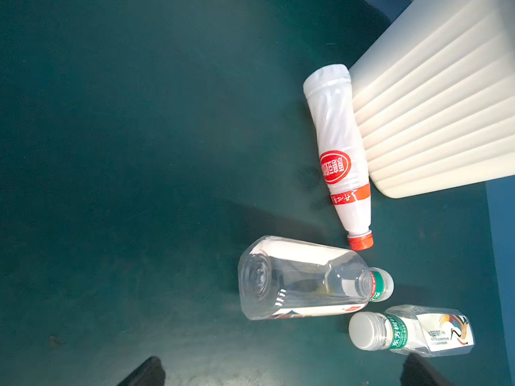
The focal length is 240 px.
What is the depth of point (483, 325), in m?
0.517
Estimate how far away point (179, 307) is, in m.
0.206
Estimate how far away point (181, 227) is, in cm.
21.5
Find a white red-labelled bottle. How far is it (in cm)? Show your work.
Position in the image: (328, 82)
Opposite edges: (320, 162), (365, 153)
Apparent size = sqrt((365 - 320)^2 + (162 - 153)^2) = 46 px
True size: about 5.3 cm
Distance from the camera = focal length * true size / apparent size = 240 * 5.3 / 46 = 27.7 cm
